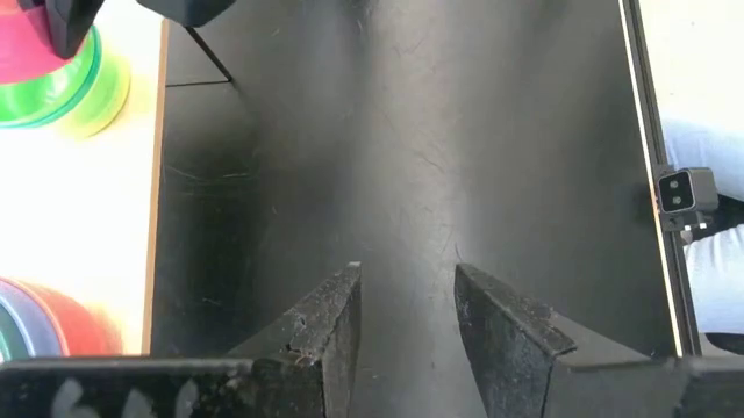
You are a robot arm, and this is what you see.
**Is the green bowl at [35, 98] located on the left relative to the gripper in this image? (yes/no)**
Yes.

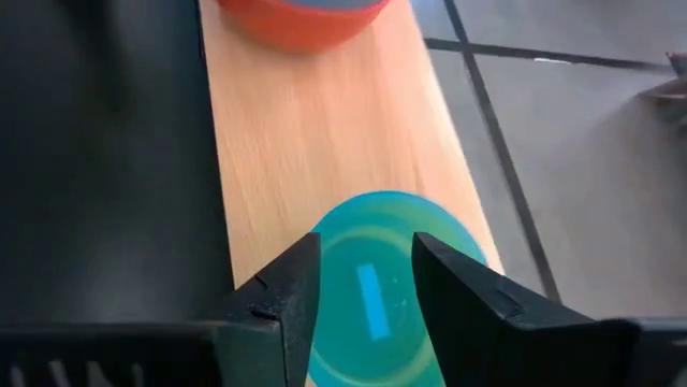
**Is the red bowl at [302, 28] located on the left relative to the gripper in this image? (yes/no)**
Yes.

